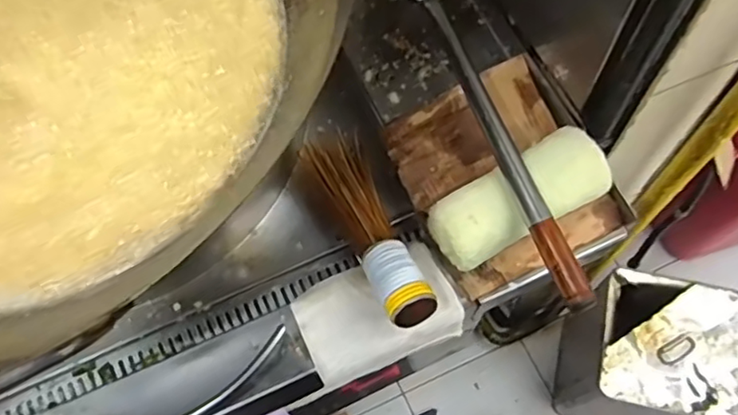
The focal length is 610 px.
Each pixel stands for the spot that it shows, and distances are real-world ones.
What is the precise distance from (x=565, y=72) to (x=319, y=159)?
303 millimetres

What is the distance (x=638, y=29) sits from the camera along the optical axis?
1.739ft

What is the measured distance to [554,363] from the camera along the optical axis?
1344 mm

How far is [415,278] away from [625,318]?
2.080 ft

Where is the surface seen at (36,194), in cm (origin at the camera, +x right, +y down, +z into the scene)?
(-30.7, -1.1, 57.1)

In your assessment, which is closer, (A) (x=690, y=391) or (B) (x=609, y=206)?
(B) (x=609, y=206)

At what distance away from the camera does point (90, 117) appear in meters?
0.597

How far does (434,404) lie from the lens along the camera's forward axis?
1338 mm

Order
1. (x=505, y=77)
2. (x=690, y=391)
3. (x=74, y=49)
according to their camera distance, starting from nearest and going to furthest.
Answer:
(x=74, y=49) < (x=505, y=77) < (x=690, y=391)

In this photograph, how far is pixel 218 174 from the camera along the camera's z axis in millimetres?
553

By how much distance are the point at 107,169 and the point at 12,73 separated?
0.164 meters

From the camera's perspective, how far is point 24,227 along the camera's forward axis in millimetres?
553

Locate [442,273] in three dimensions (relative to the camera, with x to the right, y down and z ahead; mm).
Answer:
(79, 71, 645)

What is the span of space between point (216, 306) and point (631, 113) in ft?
1.619

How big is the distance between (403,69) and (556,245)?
0.314 m

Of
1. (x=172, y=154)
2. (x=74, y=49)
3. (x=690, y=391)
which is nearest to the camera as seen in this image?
(x=172, y=154)

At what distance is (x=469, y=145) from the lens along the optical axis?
2.294 feet

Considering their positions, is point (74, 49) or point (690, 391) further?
point (690, 391)

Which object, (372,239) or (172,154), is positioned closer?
(172,154)

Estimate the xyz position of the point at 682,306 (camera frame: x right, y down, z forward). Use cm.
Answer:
(55.7, 17.8, 106.1)

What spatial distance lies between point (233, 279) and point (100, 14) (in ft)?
1.029

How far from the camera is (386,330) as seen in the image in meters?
0.622

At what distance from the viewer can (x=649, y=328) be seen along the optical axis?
3.467 feet
